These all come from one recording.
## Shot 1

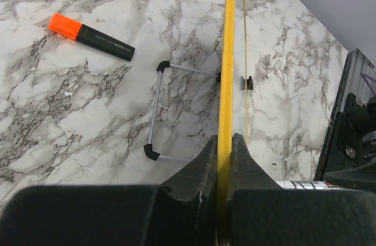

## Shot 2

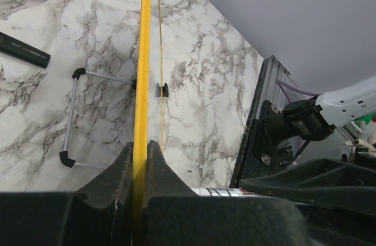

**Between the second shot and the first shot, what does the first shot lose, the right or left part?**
right

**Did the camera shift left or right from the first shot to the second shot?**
right

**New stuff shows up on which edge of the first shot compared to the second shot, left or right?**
left

